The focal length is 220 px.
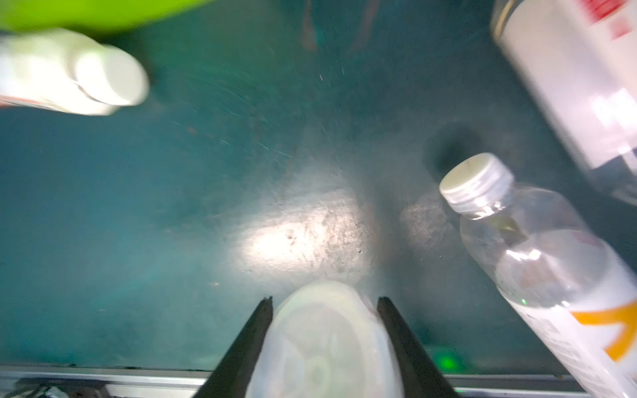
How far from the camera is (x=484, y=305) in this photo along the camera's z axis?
205 mm

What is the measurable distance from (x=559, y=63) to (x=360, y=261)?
185 millimetres

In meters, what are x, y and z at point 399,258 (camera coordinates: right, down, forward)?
(0.074, 0.066, 0.209)

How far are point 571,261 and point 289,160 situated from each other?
20.1cm

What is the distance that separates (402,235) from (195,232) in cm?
21.7

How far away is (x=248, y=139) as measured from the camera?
0.681 feet

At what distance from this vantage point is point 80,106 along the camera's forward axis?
18.3cm

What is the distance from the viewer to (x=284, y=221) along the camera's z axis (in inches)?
8.74

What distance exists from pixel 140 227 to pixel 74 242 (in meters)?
0.112

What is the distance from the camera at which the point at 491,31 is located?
0.504ft

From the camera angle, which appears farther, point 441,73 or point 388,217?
point 388,217

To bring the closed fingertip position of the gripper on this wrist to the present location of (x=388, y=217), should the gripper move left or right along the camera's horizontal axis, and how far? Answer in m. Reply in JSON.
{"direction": "right", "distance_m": 0.062}

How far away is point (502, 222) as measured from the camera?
0.145 m

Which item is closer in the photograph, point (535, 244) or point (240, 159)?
point (535, 244)

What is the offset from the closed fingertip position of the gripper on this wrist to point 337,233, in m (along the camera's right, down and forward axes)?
(0.018, -0.006, 0.120)

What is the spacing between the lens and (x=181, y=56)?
0.200m

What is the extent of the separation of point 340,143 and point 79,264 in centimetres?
37.8

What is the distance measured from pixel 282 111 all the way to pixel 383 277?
0.174m

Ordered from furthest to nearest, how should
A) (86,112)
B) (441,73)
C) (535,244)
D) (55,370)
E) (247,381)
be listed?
1. (55,370)
2. (86,112)
3. (441,73)
4. (535,244)
5. (247,381)

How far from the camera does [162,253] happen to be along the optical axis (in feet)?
0.865

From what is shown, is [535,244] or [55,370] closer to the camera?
[535,244]

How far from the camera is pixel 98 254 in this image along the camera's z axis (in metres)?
0.285

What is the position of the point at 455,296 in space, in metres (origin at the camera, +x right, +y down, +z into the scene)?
(0.126, 0.098, 0.208)

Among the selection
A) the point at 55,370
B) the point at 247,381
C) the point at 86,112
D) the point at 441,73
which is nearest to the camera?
the point at 247,381

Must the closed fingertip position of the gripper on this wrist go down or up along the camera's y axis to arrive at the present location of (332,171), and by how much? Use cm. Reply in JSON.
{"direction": "up", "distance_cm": 6.1}

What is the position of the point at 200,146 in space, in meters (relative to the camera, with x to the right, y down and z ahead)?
(-0.117, -0.034, 0.219)

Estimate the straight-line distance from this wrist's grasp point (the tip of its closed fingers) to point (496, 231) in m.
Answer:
0.130
